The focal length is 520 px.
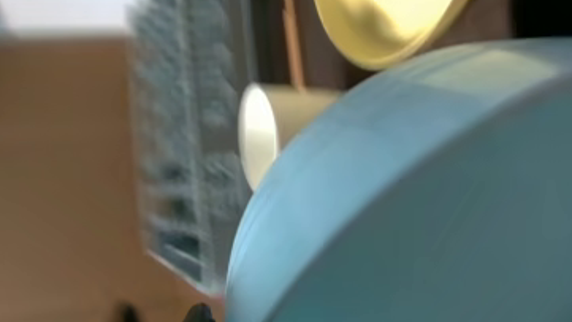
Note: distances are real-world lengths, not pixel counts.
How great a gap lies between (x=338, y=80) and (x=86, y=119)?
825 millimetres

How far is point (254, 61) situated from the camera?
51.6cm

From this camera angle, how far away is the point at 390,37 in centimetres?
34.0

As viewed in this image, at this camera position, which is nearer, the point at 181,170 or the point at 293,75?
the point at 293,75

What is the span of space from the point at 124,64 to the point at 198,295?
539 mm

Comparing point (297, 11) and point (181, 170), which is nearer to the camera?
point (297, 11)

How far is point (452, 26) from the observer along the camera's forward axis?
291 mm

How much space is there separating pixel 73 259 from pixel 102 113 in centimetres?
32.4

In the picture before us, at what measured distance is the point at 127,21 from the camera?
106.1 centimetres

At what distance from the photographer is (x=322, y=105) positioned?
35.0 cm

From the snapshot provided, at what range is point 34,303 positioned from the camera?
3.354 ft

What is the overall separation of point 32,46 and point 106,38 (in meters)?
0.162

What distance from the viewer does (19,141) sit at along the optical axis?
1034 mm

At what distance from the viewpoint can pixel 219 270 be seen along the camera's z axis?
19.05 inches

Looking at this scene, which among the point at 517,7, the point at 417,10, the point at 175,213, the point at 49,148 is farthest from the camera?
the point at 49,148

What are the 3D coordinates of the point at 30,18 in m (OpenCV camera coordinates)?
(-0.522, -0.293, 0.990)

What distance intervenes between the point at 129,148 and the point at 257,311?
1.101m

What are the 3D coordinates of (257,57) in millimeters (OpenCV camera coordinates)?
(-30, -103, 517)

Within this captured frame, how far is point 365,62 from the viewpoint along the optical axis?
13.61 inches

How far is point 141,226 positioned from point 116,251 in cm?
7.7

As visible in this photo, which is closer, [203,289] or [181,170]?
[203,289]

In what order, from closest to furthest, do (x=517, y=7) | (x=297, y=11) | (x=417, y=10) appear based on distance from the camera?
(x=517, y=7), (x=417, y=10), (x=297, y=11)

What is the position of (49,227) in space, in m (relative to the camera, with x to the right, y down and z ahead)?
(-0.504, 0.143, 1.043)
